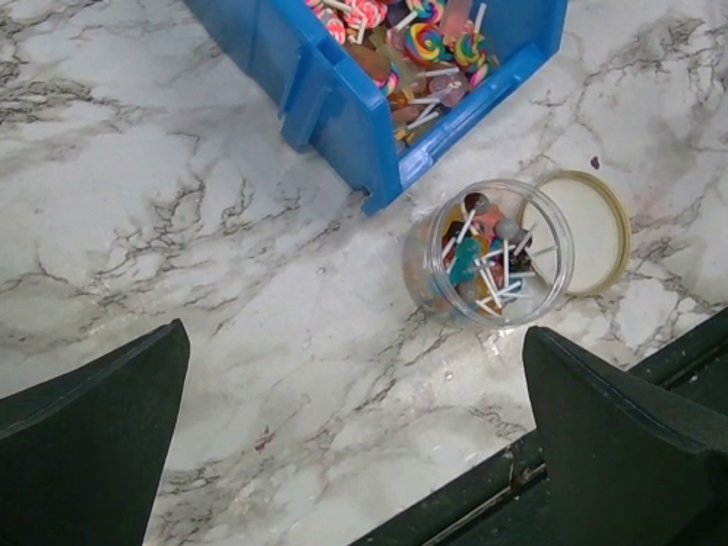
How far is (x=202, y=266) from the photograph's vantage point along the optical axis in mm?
325

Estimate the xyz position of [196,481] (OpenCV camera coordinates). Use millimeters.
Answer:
(-90, 112, 311)

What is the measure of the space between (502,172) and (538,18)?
0.328 feet

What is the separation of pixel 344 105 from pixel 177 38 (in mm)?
145

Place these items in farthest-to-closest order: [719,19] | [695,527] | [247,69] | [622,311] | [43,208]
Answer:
[719,19]
[622,311]
[247,69]
[43,208]
[695,527]

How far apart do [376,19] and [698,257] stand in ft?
0.951

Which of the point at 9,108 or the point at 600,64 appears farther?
the point at 600,64

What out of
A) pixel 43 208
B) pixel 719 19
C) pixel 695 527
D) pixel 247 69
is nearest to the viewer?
pixel 695 527

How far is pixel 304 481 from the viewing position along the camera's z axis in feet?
1.068

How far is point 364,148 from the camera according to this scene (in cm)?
27.6

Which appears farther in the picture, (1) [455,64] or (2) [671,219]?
(2) [671,219]

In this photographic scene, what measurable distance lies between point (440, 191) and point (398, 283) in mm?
67

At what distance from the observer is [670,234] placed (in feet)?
1.350

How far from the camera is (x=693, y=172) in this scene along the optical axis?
1.391 ft

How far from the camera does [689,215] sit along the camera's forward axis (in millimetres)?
418

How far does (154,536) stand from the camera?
0.303m

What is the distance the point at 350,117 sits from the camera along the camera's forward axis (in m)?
0.259

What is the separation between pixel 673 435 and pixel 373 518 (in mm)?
285

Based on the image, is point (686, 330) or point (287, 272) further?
point (686, 330)

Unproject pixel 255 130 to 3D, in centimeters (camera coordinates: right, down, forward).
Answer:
(-6.5, -8.5, 34.2)

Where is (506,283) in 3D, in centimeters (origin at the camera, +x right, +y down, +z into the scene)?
(8.4, 0.6, 33.6)

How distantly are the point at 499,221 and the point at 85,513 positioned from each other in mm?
283

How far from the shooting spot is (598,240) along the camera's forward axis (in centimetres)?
39.4
